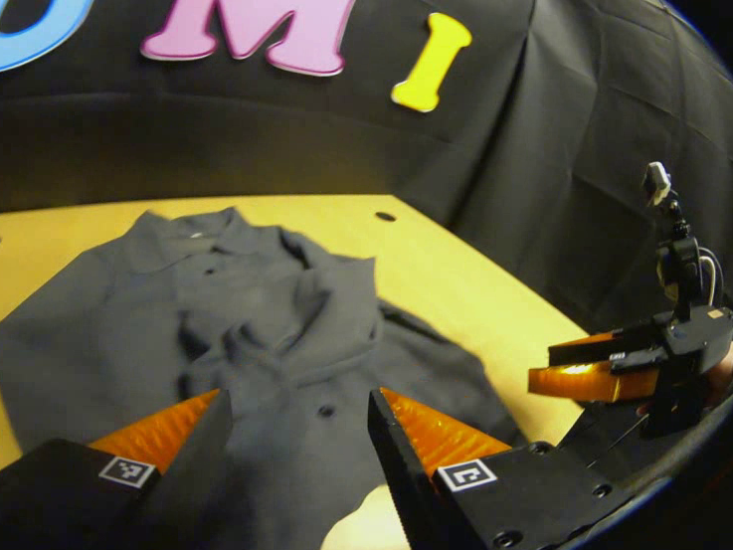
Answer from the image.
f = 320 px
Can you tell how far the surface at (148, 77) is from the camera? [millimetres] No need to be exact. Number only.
311
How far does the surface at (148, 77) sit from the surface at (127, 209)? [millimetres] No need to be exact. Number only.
285
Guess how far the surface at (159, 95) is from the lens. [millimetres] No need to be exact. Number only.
348
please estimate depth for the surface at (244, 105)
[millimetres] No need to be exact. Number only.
460
